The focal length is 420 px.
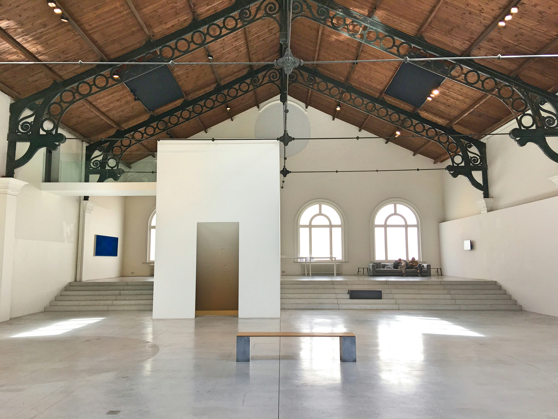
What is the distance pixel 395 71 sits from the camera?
37.3 feet

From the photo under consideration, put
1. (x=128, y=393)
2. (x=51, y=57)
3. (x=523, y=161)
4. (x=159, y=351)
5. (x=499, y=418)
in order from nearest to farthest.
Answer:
(x=499, y=418), (x=128, y=393), (x=159, y=351), (x=51, y=57), (x=523, y=161)

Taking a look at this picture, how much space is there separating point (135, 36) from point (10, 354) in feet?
21.7

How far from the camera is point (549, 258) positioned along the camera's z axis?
957cm

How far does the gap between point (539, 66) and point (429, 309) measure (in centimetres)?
603

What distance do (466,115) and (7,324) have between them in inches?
490

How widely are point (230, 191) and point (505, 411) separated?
6832mm

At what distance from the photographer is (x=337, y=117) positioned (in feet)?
55.4

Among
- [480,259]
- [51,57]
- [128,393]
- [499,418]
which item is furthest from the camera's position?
[480,259]

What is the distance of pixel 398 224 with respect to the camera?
16594 mm

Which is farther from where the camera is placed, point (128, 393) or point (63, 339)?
point (63, 339)

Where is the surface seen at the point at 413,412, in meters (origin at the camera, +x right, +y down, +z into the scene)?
(1.08, 1.64, 3.40)

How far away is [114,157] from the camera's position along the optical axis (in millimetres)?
11031

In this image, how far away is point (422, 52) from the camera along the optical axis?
9.66 meters

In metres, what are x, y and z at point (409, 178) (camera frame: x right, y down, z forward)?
(5.19, -1.25, 16.73)

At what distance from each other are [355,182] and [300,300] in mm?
7049

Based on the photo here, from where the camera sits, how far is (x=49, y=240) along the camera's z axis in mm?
11016

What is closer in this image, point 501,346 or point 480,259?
point 501,346

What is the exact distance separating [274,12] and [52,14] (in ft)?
14.5

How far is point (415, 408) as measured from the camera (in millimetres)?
3494

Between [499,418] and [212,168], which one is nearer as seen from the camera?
[499,418]

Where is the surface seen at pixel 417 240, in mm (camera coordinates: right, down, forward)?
(5471, 1233, 16547)

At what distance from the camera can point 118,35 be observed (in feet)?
28.9
